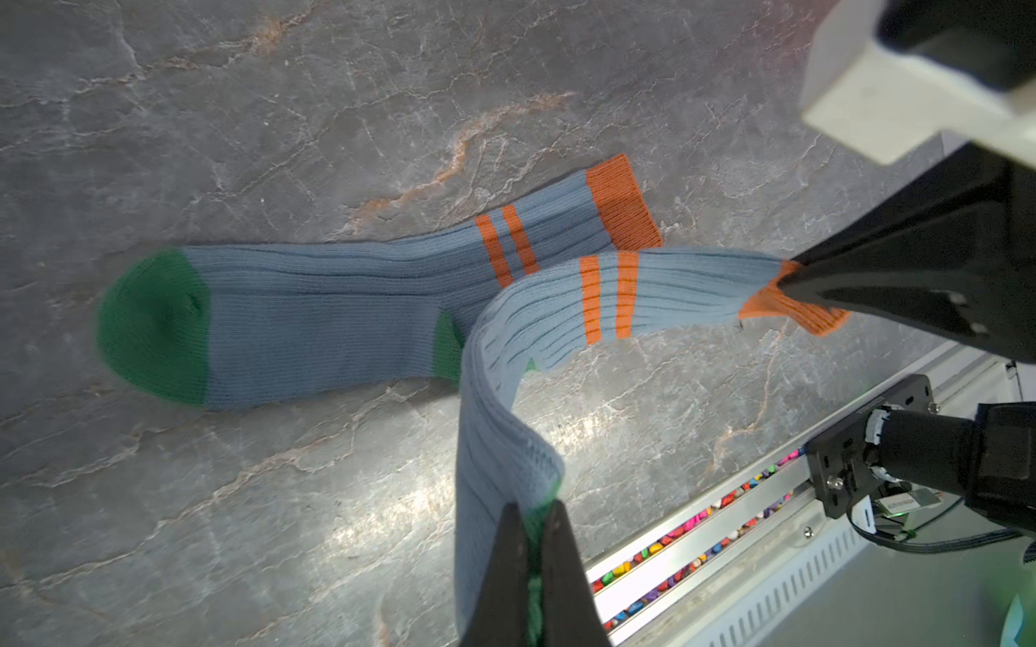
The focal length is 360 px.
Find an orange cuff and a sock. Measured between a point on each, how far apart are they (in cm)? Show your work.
Orange cuff: pixel (822, 319), depth ≈ 17.2 cm
Sock: pixel (228, 327), depth ≈ 18.1 cm
Difference across the image ≈ 28.9 cm
Depth difference = 18.1 - 17.2 = 0.9 cm
Total distance = sqrt(difference across the image^2 + depth difference^2) = sqrt(28.9^2 + 0.9^2) = 28.9 cm
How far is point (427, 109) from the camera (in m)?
0.225
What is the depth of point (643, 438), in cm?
27.0
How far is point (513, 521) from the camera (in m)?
0.084
